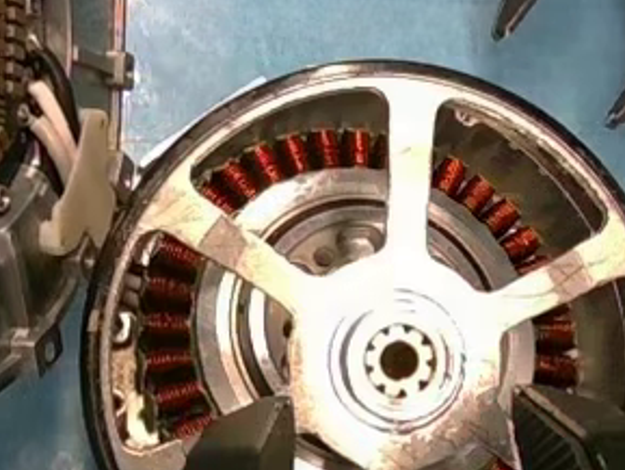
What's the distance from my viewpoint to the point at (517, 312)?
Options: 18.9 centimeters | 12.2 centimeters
12.2 centimeters
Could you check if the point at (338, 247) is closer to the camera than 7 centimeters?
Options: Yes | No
No
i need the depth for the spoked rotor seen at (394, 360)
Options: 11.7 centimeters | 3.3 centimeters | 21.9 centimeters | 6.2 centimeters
11.7 centimeters
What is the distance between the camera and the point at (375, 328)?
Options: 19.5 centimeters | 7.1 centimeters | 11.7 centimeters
11.7 centimeters
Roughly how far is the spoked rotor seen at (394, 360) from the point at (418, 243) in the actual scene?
1.7 centimeters
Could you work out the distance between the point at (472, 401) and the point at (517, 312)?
1.5 centimeters
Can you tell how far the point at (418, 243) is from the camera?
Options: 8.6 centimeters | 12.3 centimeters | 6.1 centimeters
12.3 centimeters
